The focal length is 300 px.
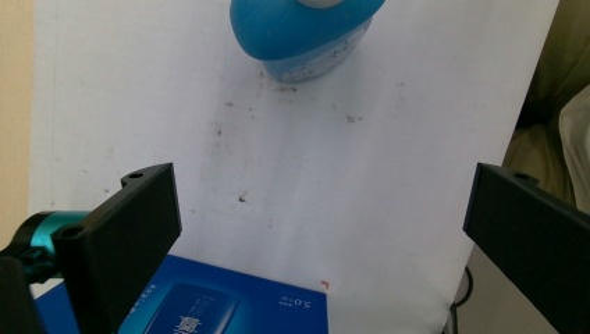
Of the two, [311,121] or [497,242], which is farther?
[311,121]

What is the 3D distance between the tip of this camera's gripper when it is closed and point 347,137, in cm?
20.8

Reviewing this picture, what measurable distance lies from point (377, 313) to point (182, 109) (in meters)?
0.32

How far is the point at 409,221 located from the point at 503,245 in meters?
0.26

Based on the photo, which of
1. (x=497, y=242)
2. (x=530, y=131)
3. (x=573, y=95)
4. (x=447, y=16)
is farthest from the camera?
(x=530, y=131)

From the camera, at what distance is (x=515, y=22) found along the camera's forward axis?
28.5cm

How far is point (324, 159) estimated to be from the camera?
318mm

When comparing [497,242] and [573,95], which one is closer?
[497,242]

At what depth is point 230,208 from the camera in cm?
33.4

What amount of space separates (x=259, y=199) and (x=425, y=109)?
19.6 centimetres

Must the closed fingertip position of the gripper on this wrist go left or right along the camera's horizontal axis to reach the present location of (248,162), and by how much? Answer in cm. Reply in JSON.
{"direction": "left", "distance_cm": 6.0}

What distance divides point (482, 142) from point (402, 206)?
4.03 inches

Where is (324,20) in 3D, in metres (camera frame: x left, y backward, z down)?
(-0.014, -0.143, -0.070)

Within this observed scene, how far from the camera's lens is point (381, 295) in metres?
0.34

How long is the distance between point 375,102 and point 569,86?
325 millimetres

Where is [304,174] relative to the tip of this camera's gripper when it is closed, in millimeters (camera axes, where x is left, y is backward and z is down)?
(0, -209, 1)

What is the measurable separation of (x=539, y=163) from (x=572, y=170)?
3.6cm

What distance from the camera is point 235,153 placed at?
323 millimetres

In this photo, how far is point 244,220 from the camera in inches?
13.22

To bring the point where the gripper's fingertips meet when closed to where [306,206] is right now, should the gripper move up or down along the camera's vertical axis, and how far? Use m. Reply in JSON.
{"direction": "down", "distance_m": 0.036}

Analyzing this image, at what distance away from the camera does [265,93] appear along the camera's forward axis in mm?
310

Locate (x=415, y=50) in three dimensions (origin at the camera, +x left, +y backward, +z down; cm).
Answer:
(-11.7, -29.4, -11.4)

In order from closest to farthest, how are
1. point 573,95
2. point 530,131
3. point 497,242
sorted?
point 497,242 → point 573,95 → point 530,131

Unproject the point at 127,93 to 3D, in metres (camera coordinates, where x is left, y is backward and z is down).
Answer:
(0.178, -0.318, -0.077)

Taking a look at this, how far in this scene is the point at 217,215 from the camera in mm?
337

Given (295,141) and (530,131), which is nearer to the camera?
(295,141)

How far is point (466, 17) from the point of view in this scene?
0.29 metres
